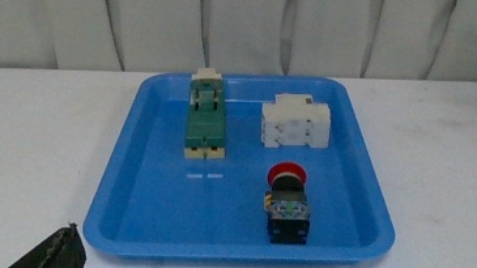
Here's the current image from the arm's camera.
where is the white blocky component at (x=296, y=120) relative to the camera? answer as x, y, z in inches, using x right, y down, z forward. [2.5, -0.1, 22.9]
